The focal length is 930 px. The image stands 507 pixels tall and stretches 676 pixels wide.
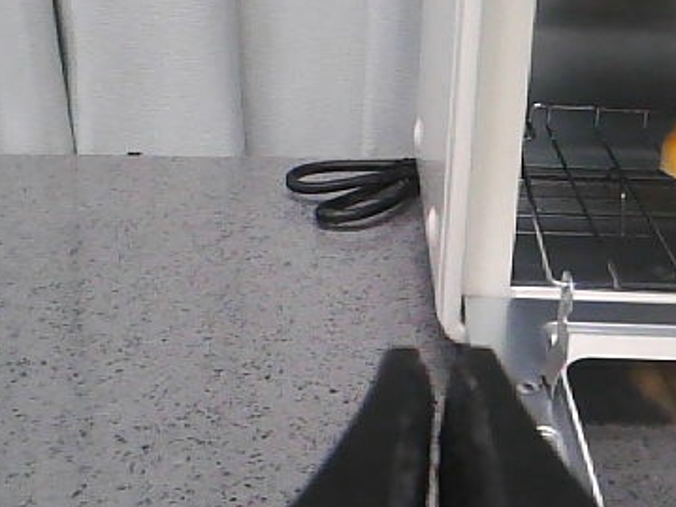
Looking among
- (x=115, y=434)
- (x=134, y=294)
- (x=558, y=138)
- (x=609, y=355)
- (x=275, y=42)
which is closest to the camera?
(x=609, y=355)

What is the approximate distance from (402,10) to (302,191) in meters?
0.13

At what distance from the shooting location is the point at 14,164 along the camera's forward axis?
616 mm

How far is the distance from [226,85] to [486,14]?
32.7 centimetres

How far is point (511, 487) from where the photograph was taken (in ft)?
0.27

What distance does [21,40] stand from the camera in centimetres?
59.3

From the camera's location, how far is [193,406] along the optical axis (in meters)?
0.38

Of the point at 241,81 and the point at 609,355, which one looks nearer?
the point at 609,355

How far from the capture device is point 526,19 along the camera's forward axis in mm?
311

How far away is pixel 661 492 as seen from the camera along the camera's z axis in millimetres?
322

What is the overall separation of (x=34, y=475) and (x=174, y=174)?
288 mm

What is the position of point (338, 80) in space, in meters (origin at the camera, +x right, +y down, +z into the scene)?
(-0.001, -0.115, 0.614)

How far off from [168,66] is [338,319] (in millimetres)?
252

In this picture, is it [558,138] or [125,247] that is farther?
[558,138]

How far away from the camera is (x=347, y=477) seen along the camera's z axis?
8.4cm

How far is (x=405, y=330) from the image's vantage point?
1.390ft

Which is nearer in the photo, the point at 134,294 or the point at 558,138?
the point at 134,294

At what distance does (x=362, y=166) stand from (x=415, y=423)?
48.8cm

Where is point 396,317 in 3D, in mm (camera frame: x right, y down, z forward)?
(27, 29, 434)

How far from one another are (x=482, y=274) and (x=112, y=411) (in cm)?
15.0

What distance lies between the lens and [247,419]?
367 millimetres

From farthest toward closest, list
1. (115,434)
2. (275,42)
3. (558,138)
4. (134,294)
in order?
1. (275,42)
2. (558,138)
3. (134,294)
4. (115,434)

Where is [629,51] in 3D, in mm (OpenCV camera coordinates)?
(173, -119, 530)
